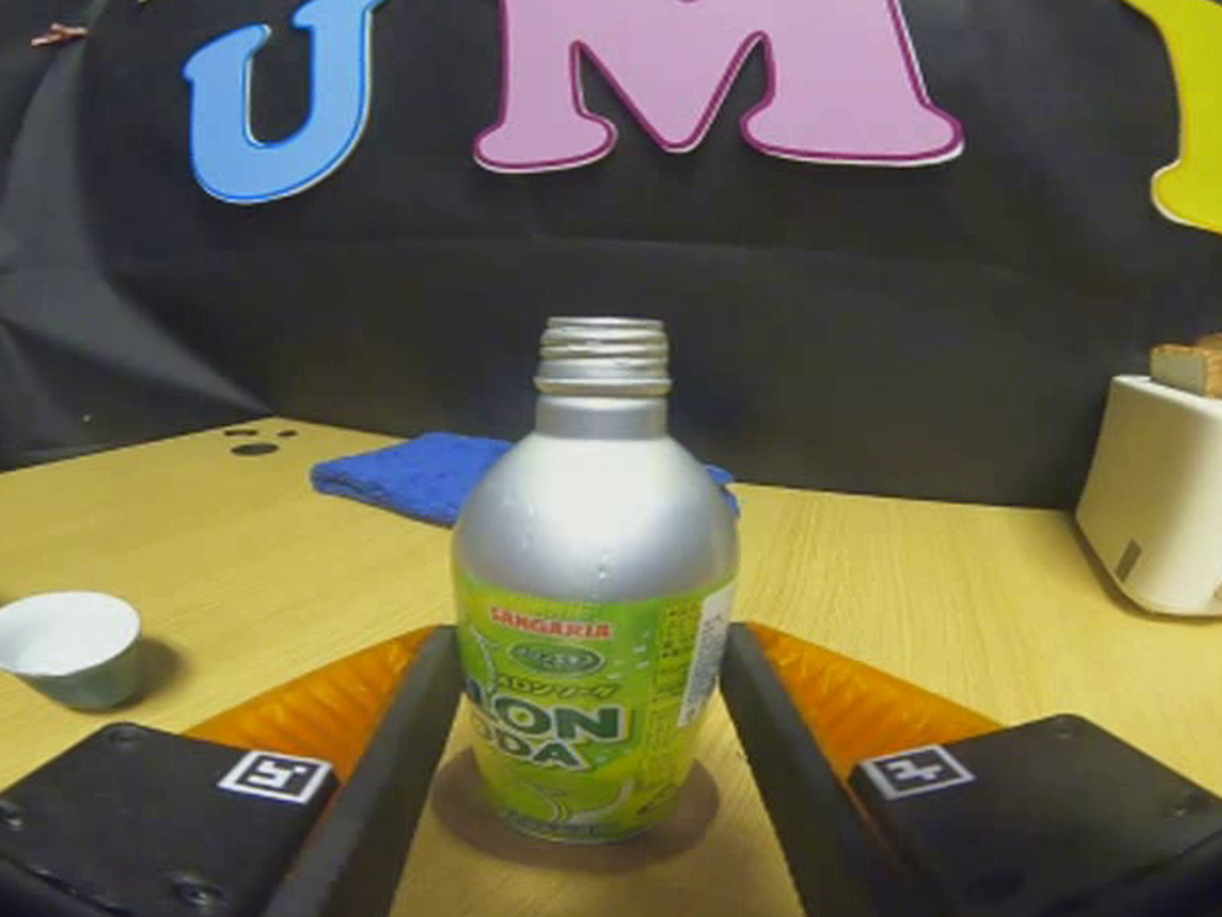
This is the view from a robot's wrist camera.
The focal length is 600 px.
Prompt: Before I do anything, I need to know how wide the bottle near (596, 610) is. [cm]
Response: ~5.9 centimeters

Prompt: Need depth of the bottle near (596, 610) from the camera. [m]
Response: ~0.109 meters

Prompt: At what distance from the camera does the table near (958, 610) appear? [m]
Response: ~0.275 meters

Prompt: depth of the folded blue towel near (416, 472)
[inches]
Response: ~18.0 inches

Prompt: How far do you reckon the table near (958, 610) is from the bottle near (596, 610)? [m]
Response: ~0.279 meters

